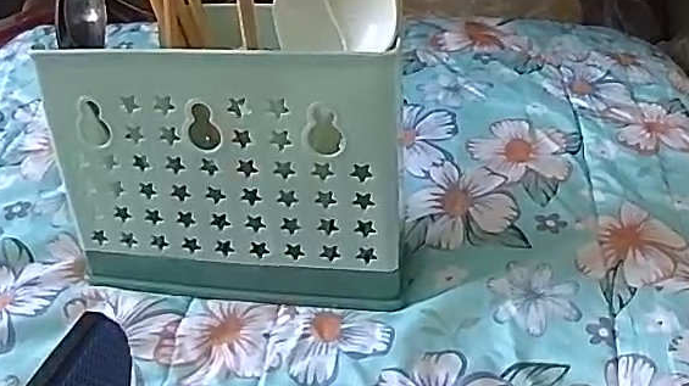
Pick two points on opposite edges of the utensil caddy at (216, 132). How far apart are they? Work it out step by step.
Actual size: about 15.6 cm
Opposite edges: (216, 5), (217, 296)
Size in pixels = sqrt((217 - 216)^2 + (296 - 5)^2) = 291 px
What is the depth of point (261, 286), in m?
0.39
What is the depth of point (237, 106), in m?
0.34
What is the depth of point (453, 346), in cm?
35.8
